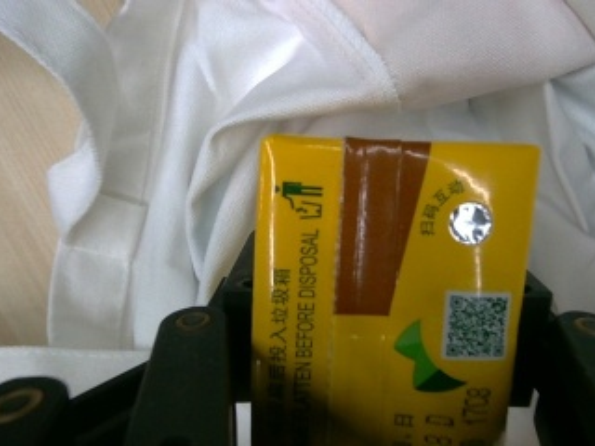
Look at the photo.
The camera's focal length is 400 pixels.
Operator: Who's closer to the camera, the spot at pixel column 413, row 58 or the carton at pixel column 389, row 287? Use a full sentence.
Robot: Looking at the spot at pixel column 413, row 58 and the carton at pixel column 389, row 287, what sits nearer the lens is the carton at pixel column 389, row 287.
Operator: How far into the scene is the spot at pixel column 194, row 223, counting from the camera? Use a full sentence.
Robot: The distance from the camera to the spot at pixel column 194, row 223 is 14.6 centimeters.
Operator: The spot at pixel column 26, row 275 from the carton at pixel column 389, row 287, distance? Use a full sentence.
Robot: The carton at pixel column 389, row 287 lies at a distance from the spot at pixel column 26, row 275 of about 17.2 centimeters.
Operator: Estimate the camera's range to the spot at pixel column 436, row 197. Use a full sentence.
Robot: The range from the camera to the spot at pixel column 436, row 197 is 6.5 centimeters.
